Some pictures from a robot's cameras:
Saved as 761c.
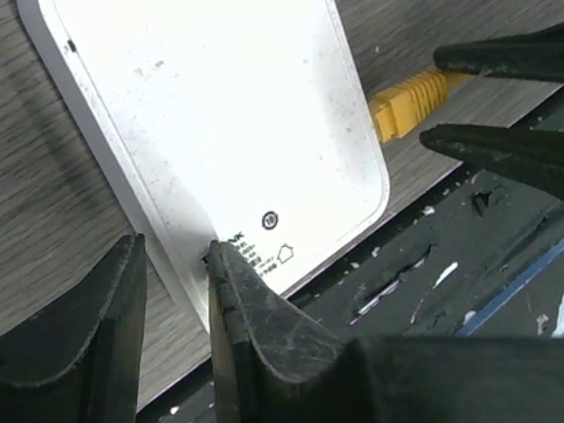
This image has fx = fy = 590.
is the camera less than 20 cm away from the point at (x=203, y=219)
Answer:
yep
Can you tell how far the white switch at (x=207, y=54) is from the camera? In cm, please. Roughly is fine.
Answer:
13 cm
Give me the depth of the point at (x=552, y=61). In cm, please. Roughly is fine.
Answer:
16 cm
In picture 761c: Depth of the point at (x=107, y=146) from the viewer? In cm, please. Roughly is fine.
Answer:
13 cm
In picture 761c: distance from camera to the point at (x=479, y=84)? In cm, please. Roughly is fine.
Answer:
23 cm
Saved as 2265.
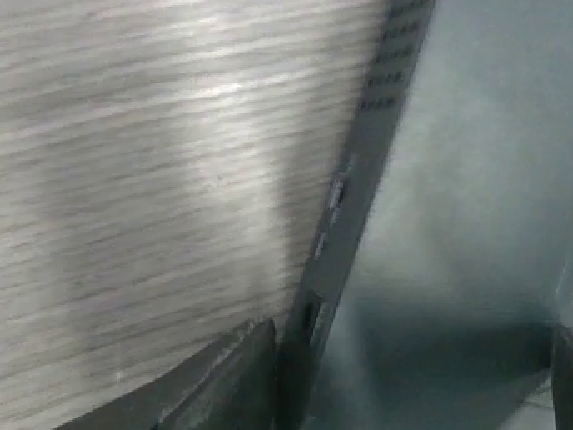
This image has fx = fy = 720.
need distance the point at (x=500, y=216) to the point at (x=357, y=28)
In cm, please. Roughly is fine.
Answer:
5 cm
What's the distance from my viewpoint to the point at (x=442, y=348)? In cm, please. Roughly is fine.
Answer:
14 cm
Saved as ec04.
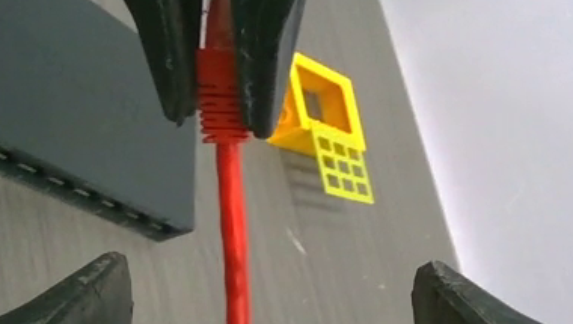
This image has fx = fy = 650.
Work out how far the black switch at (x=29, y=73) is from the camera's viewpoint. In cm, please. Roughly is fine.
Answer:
27 cm
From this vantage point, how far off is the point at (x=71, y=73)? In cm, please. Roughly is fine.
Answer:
30 cm
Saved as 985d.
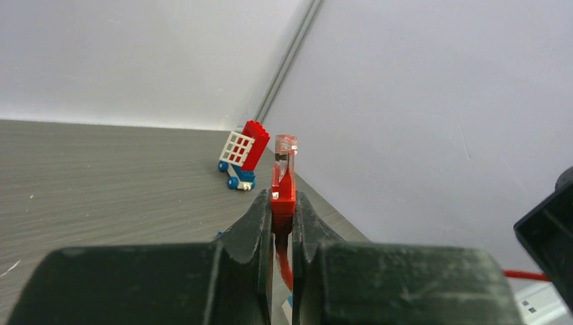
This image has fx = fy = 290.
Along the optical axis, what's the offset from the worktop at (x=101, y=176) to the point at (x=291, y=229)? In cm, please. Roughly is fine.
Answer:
-41 cm
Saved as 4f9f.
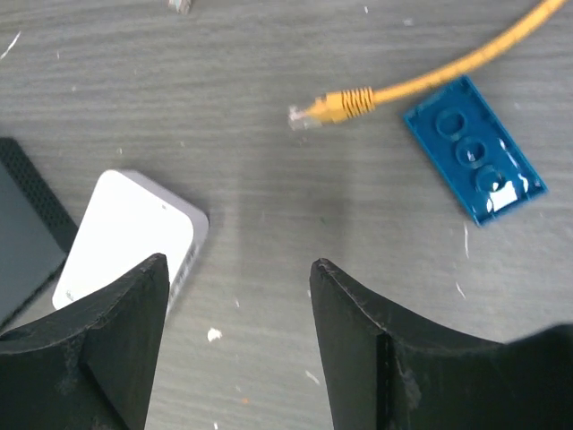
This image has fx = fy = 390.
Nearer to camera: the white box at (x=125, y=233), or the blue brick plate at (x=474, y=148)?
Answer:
the blue brick plate
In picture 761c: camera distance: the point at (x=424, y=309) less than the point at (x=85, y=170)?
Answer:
nope
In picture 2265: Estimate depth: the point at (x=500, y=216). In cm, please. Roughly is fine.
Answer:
14 cm
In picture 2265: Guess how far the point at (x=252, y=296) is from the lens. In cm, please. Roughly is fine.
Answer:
15 cm
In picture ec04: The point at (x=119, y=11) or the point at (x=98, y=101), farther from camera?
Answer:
the point at (x=119, y=11)
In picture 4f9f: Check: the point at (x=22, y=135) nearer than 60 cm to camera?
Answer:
yep
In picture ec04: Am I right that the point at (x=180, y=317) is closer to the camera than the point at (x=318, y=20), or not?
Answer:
yep
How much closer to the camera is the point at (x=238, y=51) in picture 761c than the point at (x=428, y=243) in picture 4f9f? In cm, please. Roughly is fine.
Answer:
7 cm
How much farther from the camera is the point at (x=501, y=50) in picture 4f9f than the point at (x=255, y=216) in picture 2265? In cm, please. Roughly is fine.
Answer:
3 cm
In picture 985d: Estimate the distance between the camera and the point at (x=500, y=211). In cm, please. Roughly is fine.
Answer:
63 cm
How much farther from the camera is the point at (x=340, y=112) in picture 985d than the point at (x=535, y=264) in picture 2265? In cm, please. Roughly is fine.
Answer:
71 cm
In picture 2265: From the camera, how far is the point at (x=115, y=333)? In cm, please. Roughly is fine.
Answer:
15 cm
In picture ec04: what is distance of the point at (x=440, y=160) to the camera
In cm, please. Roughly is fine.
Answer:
77 cm
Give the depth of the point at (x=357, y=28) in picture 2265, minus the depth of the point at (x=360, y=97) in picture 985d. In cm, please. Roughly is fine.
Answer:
-66 cm
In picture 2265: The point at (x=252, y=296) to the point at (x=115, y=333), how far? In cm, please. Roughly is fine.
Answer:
3 cm
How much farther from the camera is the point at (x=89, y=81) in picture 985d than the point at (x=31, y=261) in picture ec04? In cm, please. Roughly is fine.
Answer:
32 cm
